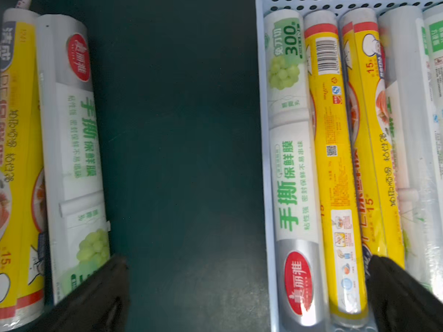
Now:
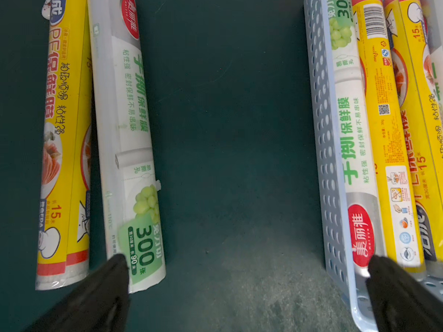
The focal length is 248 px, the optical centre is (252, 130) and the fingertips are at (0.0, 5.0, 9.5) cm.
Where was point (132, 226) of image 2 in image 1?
[75, 273]
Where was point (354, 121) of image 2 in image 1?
[297, 165]
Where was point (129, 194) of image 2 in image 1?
[73, 242]
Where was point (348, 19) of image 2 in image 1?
[297, 56]
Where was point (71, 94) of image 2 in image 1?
[21, 141]
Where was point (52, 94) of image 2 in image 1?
[1, 142]
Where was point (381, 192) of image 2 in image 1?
[325, 236]
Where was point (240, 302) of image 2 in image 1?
out of view
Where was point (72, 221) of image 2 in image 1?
[22, 265]
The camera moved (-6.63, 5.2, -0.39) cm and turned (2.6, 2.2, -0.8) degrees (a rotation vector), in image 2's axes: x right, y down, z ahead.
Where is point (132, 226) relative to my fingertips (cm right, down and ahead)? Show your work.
In image 1: (75, 273)
Lens distortion: small
Corrected for the turn = (75, 273) rotated by (-2.6, -2.2, 0.8) degrees = (53, 290)
Shift in x = 53 - 132 = -79 px
Pixels from centre = 53 - 252 = -199 px
Depth = (focal length · move right - pixels from centre · move ahead) / shift = (248 · (-6.63) - (-199) · (-0.39)) / (-79) = (-1644.24 - 77.61) / (-79) = -1721.85 / (-79) = 21.8 cm
Right of the camera ≈ -10.6 cm
Down from the camera ≈ 7.9 cm
Offset = (right, down, depth) - fingertips = (-10.6, 7.9, 21.8) - (0.0, 5.0, 9.5) = (-10.6, 2.9, 12.3) cm
Would closing now pinch that exact spot? no
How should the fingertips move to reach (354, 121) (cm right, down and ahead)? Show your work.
In image 1: (297, 165)
Lens distortion: small
Corrected for the turn = (297, 165) rotated by (-2.6, -2.2, 0.8) degrees = (287, 177)
Shift in x = 287 - 354 = -67 px
Pixels from centre = 287 - 252 = 35 px
Depth = (focal length · move right - pixels from centre · move ahead) / shift = (248 · (-6.63) - 35 · (-0.39)) / (-67) = (-1644.24 - (-13.65)) / (-67) = -1630.59 / (-67) = 24.3 cm
Right of the camera = (x - centre x) · depth / focal length = (354 - 252) · 24.3 / 248 = 10.0 cm
Down from the camera = (y - centre y) · depth / focal length = (121 - 130) · 24.3 / 248 = -0.9 cm
Offset = (right, down, depth) - fingertips = (10.0, -0.9, 24.3) - (0.0, 5.0, 9.5) = (10.0, -5.9, 14.8) cm
Would closing now pinch that exact spot? no
